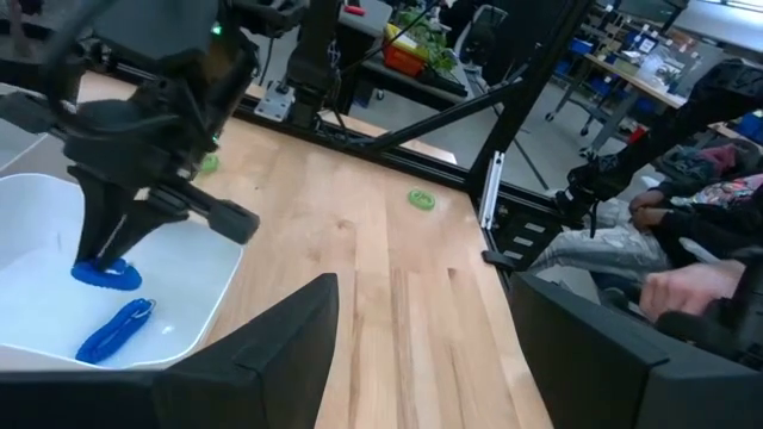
Taken left-right from the claw, the blue keychain near (112,335) is located 9.0 inches left.
The along-axis distance from the fingertips to the blue keychain near (112,335) works out to 6.2 inches.
